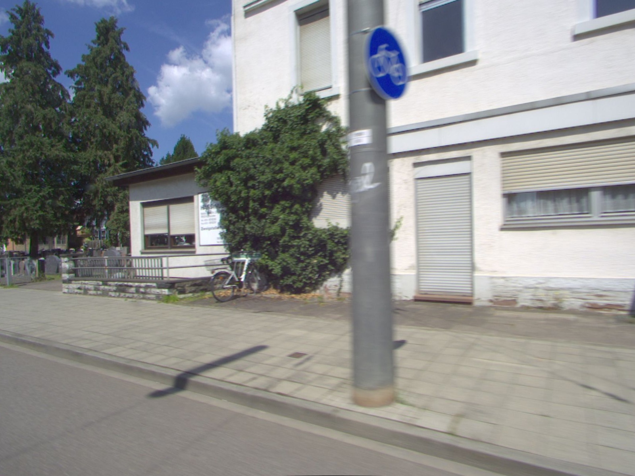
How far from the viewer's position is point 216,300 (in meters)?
9.02

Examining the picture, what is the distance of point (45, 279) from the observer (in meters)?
16.4

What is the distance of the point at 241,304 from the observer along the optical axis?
8526 millimetres

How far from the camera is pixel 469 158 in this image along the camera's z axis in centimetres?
739

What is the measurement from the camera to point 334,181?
356 inches

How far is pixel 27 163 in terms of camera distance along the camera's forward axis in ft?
75.6

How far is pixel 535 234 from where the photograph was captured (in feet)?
22.2

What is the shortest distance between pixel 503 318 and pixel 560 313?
1.00 m

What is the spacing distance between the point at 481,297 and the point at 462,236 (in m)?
1.16

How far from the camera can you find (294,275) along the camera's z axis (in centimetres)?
921

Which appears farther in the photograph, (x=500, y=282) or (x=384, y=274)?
(x=500, y=282)

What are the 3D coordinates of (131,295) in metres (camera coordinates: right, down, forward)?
(-4.72, 1.42, 10.07)

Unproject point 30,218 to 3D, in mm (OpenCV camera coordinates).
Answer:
(-15786, -1024, 22097)

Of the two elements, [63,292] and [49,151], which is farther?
[49,151]

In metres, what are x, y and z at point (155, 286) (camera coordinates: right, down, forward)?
(-3.93, 1.14, 9.59)

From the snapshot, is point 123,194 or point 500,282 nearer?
point 500,282

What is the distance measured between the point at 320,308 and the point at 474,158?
405cm

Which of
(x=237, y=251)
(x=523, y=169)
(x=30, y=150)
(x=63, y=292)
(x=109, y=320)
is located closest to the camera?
(x=523, y=169)

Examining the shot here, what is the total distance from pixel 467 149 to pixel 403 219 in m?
1.80

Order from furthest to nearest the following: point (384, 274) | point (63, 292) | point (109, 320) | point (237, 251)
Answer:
point (63, 292), point (237, 251), point (109, 320), point (384, 274)

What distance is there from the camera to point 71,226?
982 inches

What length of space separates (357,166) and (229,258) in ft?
20.1

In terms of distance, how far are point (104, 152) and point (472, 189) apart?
2612cm
